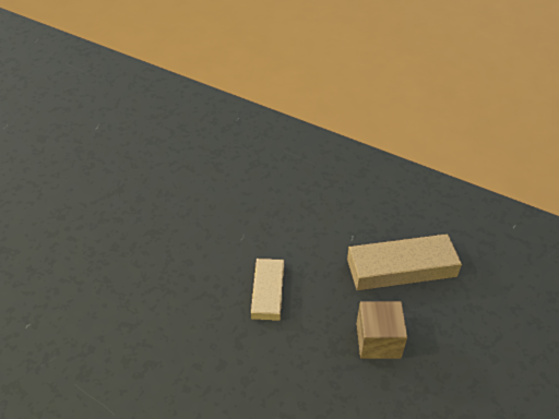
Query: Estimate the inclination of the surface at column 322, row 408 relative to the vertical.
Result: 90 deg
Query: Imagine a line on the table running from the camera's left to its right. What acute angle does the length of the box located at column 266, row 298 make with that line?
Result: 87 deg
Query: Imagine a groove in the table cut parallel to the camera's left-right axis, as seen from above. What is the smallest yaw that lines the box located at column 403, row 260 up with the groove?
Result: 9 deg
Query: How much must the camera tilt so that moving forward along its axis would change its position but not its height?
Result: 47 deg
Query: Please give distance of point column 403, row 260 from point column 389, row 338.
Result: 79mm
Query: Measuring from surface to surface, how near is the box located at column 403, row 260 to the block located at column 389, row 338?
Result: 30mm
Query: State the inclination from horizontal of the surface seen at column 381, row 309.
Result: 0 deg
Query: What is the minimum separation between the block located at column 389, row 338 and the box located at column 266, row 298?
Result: 58mm
